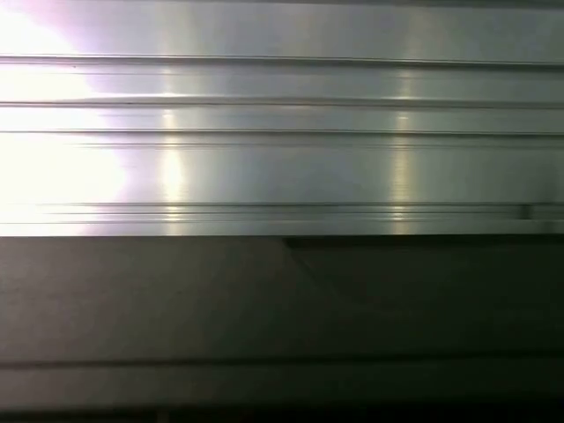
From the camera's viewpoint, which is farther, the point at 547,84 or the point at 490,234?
the point at 490,234

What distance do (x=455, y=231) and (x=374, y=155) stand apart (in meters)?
0.079

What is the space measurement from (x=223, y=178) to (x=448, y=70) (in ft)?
0.486

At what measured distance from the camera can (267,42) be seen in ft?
0.628

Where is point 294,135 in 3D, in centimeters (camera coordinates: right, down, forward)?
(0.9, -5.2, 22.3)

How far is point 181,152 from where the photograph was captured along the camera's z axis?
22.1 cm

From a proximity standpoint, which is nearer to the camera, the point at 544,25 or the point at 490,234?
the point at 544,25

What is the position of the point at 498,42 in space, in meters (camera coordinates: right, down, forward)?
(0.123, -0.099, 0.195)

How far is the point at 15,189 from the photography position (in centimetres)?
22.3

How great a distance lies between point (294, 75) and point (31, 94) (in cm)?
14.7

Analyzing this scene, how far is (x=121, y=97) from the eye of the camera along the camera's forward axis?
7.60 inches

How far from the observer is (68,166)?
221mm

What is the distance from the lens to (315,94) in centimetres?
20.0

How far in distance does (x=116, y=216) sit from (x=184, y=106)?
87 mm

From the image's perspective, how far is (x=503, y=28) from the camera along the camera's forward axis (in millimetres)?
195

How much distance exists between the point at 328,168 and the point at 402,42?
0.275ft

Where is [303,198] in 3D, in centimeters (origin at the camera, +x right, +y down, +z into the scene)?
(1.5, -1.2, 23.3)

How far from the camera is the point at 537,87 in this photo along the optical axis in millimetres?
202

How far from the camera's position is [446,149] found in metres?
0.232

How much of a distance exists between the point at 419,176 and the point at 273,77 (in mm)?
117

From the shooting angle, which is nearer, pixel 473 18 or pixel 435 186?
pixel 473 18
